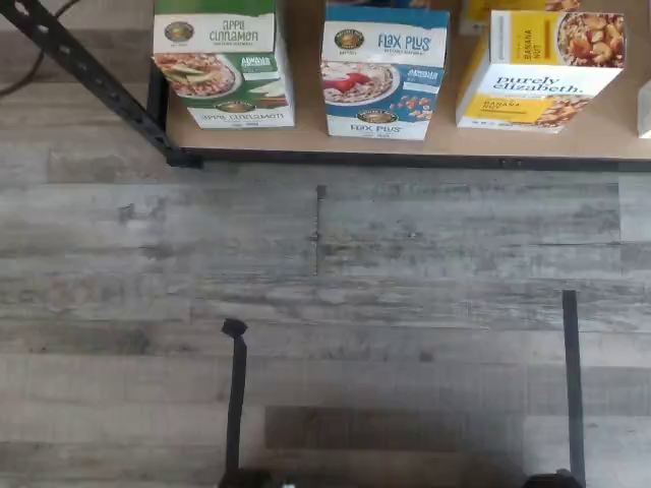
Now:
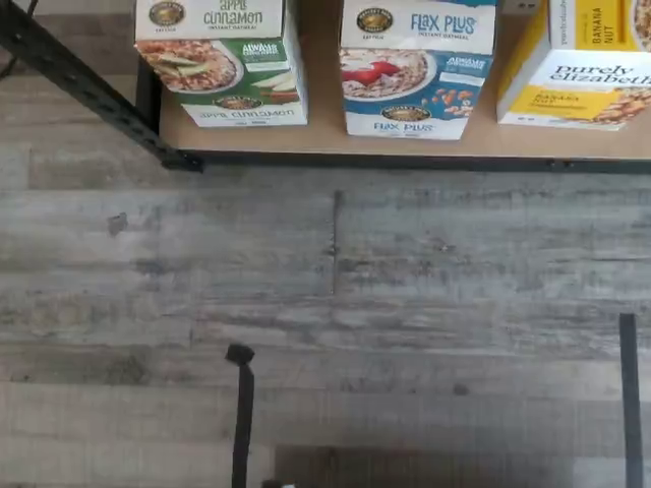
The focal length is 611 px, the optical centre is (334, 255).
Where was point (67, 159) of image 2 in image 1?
[82, 156]
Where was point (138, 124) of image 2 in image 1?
[150, 124]
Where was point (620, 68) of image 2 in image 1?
[549, 79]
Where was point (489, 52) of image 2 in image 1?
[441, 65]
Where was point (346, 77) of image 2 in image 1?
[326, 85]
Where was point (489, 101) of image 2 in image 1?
[449, 107]
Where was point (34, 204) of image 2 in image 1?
[51, 196]
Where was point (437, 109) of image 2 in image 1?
[403, 113]
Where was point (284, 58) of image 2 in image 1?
[275, 69]
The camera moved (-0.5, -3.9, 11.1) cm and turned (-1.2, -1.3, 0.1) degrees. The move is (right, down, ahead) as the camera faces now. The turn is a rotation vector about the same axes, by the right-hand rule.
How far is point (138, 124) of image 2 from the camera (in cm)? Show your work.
Same point in image 1: (150, 124)
Lens distortion: small
Corrected for the turn = (150, 124) rotated by (1.2, 1.3, -0.1) degrees = (164, 112)
Parallax in x = 164 - 138 = 26 px
Pixels from centre = 164 - 334 = -170 px
Depth = (focal length * move right - pixels from centre * move ahead) / parallax = (611 * (-0.5) - (-170) * 11.1) / 26 = (-305.5 - (-1887)) / 26 = 1581.5 / 26 = 60.8 cm
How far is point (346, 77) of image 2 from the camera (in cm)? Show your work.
Same point in image 1: (326, 85)
Lens distortion: small
Corrected for the turn = (326, 85) rotated by (1.2, 1.3, -0.1) degrees = (340, 71)
Parallax in x = 340 - 346 = -6 px, too small to triangulate
Estimated depth ~ 54.2 cm
